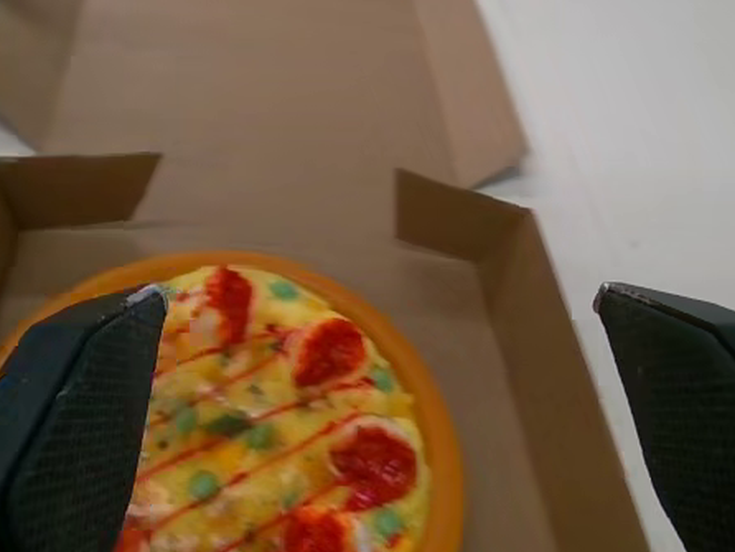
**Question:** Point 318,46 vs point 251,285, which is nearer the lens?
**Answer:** It looks like point 251,285 is nearer.

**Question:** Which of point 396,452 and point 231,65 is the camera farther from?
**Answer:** Point 231,65 sits farther back.

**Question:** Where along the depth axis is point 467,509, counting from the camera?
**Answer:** Somewhere near 0.25 m.

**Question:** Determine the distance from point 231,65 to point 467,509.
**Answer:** About 0.26 m, straight-line.

